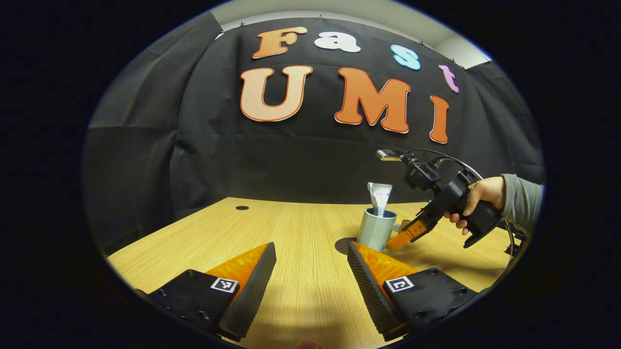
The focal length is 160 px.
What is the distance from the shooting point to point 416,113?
60.5 centimetres

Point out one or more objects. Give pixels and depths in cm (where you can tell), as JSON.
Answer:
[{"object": "cup", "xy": [375, 232], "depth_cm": 31.6}, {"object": "grey sleeve", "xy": [521, 203]}, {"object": "wooden table", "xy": [291, 232], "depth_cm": 43.4}, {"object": "dark round coaster", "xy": [343, 245], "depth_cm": 37.3}]

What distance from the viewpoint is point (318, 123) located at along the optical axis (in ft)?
2.028

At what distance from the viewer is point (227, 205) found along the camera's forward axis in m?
0.595

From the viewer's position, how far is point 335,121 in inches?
24.34

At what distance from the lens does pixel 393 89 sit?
0.563m

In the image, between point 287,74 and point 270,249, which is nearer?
point 270,249

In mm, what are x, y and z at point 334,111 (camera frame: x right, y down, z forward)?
(98, -330, 602)

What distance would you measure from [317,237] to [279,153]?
0.423m

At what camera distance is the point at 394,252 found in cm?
32.3

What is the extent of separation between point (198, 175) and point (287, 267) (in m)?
0.596

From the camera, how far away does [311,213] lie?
60.9cm

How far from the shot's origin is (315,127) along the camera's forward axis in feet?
2.047

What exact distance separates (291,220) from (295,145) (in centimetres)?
35.0

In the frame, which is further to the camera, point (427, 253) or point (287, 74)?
point (287, 74)

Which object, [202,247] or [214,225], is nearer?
[202,247]

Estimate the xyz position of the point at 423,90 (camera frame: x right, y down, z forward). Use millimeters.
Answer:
(631, -564, 560)

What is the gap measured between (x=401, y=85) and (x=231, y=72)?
2.808 feet
